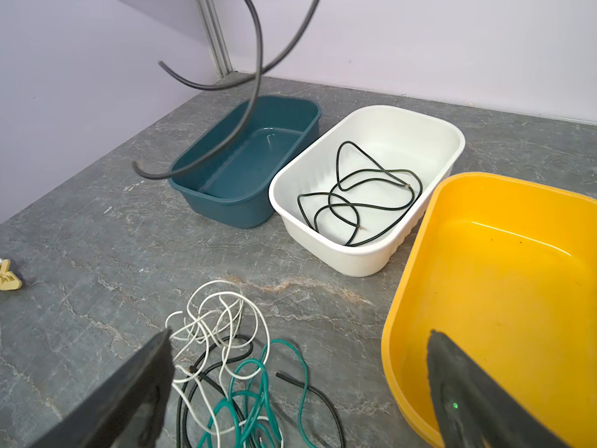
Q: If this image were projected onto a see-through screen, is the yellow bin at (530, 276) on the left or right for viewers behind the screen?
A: Left.
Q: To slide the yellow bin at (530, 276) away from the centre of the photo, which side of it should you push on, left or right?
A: Left.
